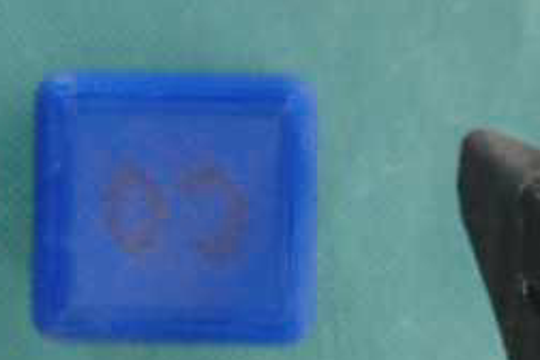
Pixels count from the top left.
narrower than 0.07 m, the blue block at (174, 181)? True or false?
True.
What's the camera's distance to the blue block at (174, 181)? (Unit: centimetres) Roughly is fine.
Depth: 18 cm.
